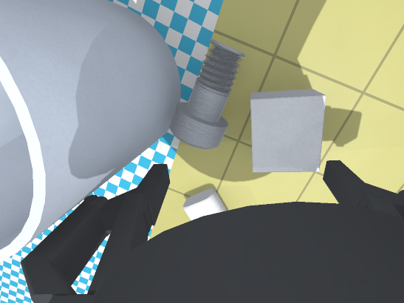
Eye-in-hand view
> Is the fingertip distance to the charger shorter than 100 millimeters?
yes
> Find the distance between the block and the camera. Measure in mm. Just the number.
113
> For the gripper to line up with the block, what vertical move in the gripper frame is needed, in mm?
up 19
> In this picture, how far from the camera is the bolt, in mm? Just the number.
115
